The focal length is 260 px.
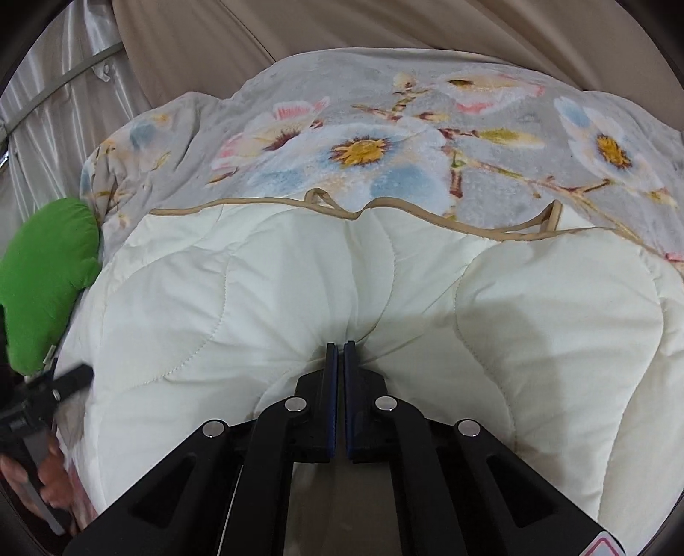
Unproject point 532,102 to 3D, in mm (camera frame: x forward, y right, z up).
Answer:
(192, 220, 214)

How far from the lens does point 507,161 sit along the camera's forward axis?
0.619 ft

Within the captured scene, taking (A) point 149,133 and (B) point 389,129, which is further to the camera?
(A) point 149,133

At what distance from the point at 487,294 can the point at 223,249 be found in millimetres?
173

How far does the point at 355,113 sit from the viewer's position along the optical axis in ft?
0.93

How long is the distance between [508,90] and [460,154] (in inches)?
5.94

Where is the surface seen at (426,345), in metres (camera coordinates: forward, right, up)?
(0.124, 0.040, -0.030)

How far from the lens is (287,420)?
0.07m

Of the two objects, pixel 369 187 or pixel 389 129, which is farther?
pixel 389 129

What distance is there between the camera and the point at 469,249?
138mm

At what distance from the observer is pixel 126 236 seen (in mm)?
314

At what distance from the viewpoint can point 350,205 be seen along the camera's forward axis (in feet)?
0.66

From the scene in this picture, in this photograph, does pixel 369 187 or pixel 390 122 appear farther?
pixel 390 122

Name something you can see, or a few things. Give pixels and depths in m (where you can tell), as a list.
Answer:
- large quilt (299, 278): 0.151 m
- green cushion (46, 278)

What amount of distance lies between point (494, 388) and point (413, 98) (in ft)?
1.07

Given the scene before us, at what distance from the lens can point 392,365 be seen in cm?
12.3

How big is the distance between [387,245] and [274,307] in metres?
0.07

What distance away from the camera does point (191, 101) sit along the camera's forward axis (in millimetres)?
442
